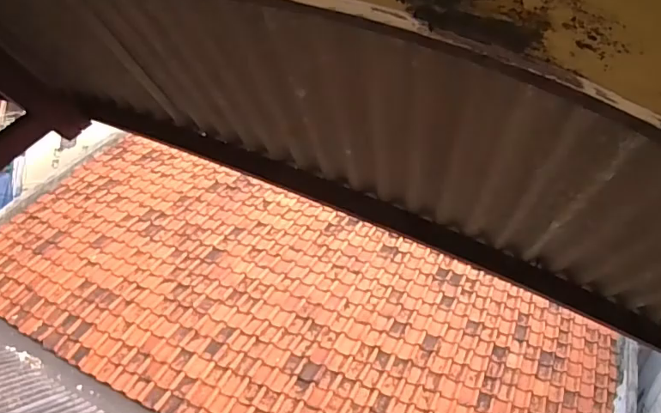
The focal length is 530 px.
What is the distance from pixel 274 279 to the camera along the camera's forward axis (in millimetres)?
4914

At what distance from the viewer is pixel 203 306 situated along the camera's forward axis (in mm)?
4542

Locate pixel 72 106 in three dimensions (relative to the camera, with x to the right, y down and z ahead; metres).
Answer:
(-0.708, -0.303, 1.342)

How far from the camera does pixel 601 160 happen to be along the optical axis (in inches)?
26.87

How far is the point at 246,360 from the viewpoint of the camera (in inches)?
161.26

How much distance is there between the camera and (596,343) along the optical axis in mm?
4950

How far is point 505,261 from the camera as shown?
129.4 centimetres

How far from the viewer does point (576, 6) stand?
1.322 feet

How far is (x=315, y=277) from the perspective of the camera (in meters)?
5.105

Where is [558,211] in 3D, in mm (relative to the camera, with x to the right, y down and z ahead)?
(411, -3, 902)

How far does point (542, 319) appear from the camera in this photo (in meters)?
5.061
